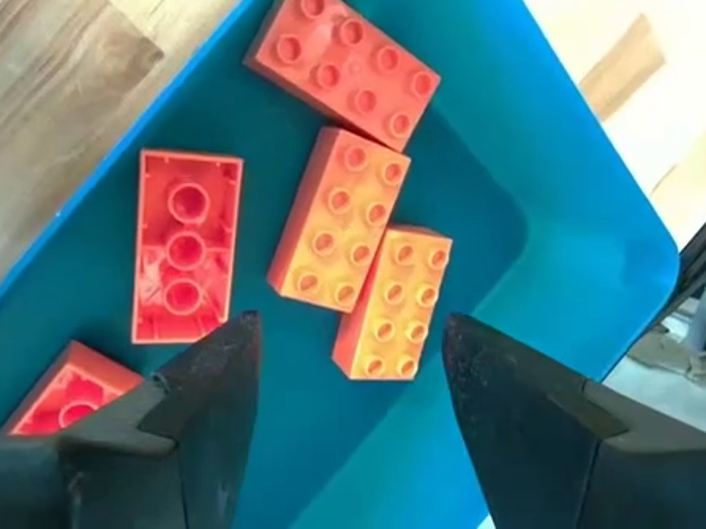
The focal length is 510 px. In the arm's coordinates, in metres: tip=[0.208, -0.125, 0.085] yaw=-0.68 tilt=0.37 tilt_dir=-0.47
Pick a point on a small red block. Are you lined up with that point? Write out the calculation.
Small red block: pixel (84, 381)
Spot straight below the gripper: (250, 233)
Offset right in the image ≈ -0.064 m
Offset up in the image ≈ -0.042 m
Image right, in the arm's axes = (cos(yaw), sin(yaw)) = (cos(-0.68), sin(-0.68)) = (0.778, -0.629)
Image up, in the arm's axes = (-sin(yaw), cos(yaw)) = (0.629, 0.778)
Move = offset right × image right + offset up × image up = -0.064 × (0.778, -0.629) + (-0.042) × (0.629, 0.778) = (-0.076, 0.008) m
Target = tip + move = (0.208, -0.125) + (-0.076, 0.008) = (0.132, -0.117) m
Distance to move = √((-0.076)² + 0.008²) = 0.076 m
Lined up (within 0.02 m)? 0.076 ≥ 0.02, so no
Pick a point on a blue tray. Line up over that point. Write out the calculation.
Blue tray: pixel (520, 183)
Spot straight below the gripper: (250, 233)
Offset right in the image ≈ 0.122 m
Offset up in the image ≈ 0.013 m
Image right, in the arm's axes = (cos(yaw), sin(yaw)) = (cos(-0.68), sin(-0.68)) = (0.778, -0.629)
Image up, in the arm's axes = (-sin(yaw), cos(yaw)) = (0.629, 0.778)
Move = offset right × image right + offset up × image up = 0.122 × (0.778, -0.629) + 0.013 × (0.629, 0.778) = (0.103, -0.067) m
Target = tip + move = (0.208, -0.125) + (0.103, -0.067) = (0.311, -0.192) m
Distance to move = √(0.103² + (-0.067)²) = 0.123 m
Lined up before the move (within 0.02 m)? 0.123 ≥ 0.02, so no
